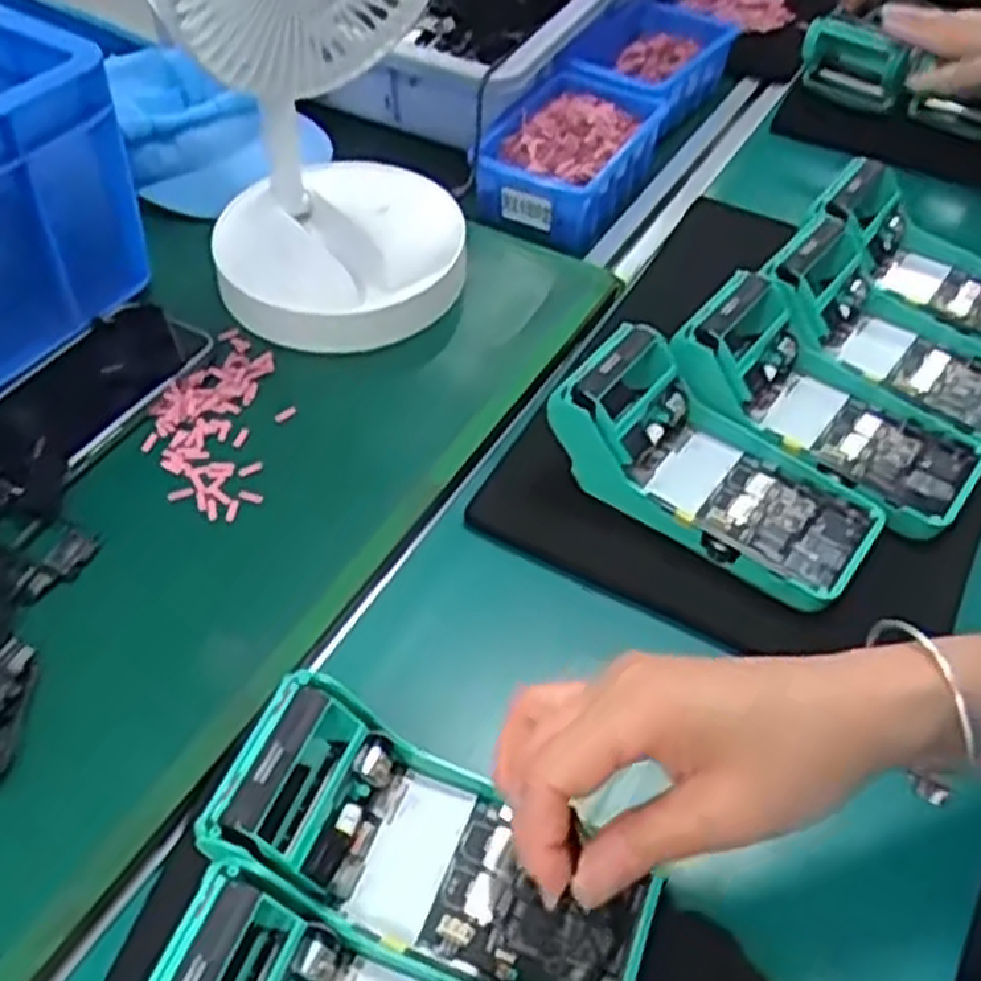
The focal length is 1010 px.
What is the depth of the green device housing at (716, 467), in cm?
51.4
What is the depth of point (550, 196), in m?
0.703
